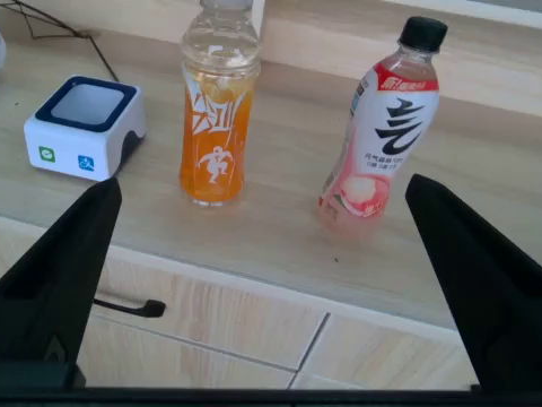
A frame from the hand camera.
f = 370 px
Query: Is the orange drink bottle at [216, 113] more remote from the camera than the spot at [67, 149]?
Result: No
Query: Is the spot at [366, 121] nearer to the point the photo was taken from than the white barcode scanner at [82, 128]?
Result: Yes
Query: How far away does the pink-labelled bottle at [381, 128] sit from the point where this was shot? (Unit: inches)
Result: 11.4 inches
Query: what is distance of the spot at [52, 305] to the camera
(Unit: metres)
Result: 0.075 metres
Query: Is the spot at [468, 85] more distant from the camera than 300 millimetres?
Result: Yes
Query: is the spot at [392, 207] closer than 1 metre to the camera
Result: Yes
